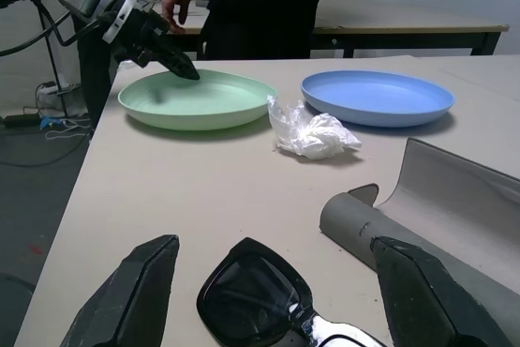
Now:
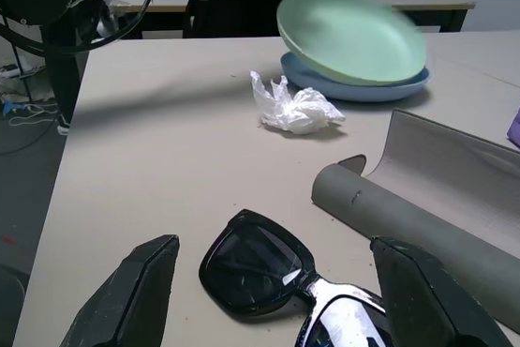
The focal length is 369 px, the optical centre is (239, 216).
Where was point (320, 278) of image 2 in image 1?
[317, 315]
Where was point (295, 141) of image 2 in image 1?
[309, 166]
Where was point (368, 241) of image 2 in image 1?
[375, 275]
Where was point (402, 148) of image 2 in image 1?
[417, 178]
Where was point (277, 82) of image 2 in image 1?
[294, 106]
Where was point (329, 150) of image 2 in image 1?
[343, 177]
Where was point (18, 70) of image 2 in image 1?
[56, 87]
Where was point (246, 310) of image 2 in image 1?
[242, 344]
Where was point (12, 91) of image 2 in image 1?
[50, 106]
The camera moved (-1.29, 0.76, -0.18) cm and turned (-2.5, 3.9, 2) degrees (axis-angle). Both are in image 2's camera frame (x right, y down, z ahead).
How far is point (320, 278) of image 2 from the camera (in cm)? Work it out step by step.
Match in image 1: (317, 315)
Lens distortion: small
Without the rotation = (317, 315) rotated by (2.5, -3.9, -2) degrees = (293, 295)
Shift in x = 293 - 320 = -27 px
Pixels from centre = 293 - 239 = 54 px
Depth = (focal length × move right - pixels from centre × move ahead) / shift = (369 × (-1.29) - 54 × (-0.18)) / (-27) = (-476.01 - (-9.72)) / (-27) = -466.29 / (-27) = 17.3 cm
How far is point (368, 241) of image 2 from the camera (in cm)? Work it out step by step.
Match in image 1: (375, 275)
Lens distortion: small
Without the rotation = (375, 275) rotated by (2.5, -3.9, -2) degrees = (348, 253)
Shift in x = 348 - 368 = -20 px
Pixels from centre = 348 - 239 = 109 px
Depth = (focal length × move right - pixels from centre × move ahead) / shift = (369 × (-1.29) - 109 × (-0.18)) / (-20) = (-476.01 - (-19.62)) / (-20) = -456.39 / (-20) = 22.8 cm
